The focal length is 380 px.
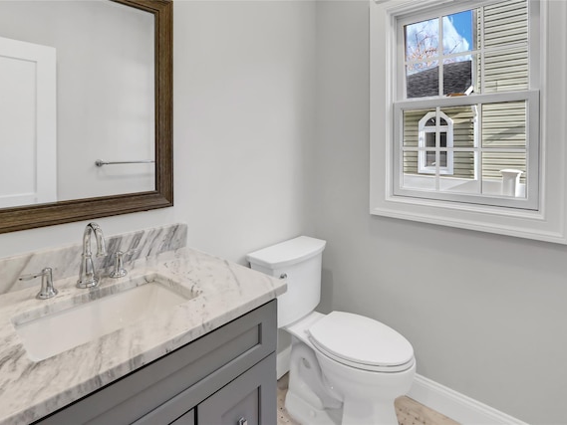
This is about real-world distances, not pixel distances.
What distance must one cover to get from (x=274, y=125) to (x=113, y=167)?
895mm

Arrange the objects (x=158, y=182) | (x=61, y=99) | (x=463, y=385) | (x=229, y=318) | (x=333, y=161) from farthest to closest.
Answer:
(x=333, y=161)
(x=463, y=385)
(x=158, y=182)
(x=61, y=99)
(x=229, y=318)

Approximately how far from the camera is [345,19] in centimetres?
204

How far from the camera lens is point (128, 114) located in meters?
1.34

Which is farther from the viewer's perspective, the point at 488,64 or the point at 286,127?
the point at 286,127

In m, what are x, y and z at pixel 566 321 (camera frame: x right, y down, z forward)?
(1.14, 0.44, 1.52)

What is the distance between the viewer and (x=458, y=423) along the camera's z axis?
5.94 feet

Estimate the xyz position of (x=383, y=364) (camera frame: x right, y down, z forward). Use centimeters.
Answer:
(38, 59, 145)

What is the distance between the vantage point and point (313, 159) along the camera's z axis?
2.26 m

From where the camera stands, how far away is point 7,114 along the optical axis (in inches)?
42.1

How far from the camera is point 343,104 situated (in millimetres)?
2094

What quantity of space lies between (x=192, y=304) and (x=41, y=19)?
3.15 feet

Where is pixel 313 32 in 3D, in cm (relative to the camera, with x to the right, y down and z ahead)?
(17, -104, 217)

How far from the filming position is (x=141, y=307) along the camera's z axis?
1.22 metres

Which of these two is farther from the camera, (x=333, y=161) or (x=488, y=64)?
(x=333, y=161)

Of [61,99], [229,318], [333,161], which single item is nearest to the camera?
[229,318]

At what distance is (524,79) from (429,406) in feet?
5.28

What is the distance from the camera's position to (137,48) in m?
1.35

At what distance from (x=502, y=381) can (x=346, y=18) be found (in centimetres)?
196

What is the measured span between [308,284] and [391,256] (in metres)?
0.47

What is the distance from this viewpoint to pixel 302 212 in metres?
2.23

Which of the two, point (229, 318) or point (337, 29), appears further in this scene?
point (337, 29)

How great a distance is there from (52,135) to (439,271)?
170cm
